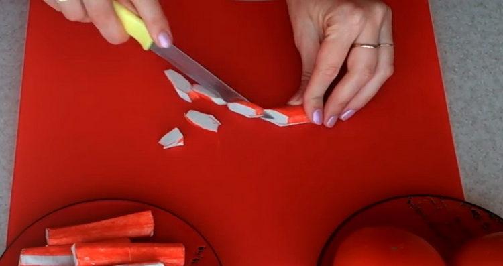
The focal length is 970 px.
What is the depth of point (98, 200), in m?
0.75
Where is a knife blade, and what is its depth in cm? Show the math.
Location: (197, 72)
Edges: (152, 43), (247, 101)
Apparent size = √((247 − 152)² + (101 − 43)²) = 111 px
Physical size ≈ 9.2 cm
Distance = focal length × physical size ÷ apparent size = 970 × 9.2 ÷ 111 = 80.4 cm
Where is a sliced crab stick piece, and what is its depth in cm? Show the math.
Location: (103, 229)
Edges: (45, 237), (153, 222)
Apparent size = √((153 − 45)² + (237 − 222)²) = 109 px
Physical size ≈ 8.2 cm
Distance = focal length × physical size ÷ apparent size = 970 × 8.2 ÷ 109 = 73.0 cm
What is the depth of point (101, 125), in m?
0.80
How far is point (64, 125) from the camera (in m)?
0.79
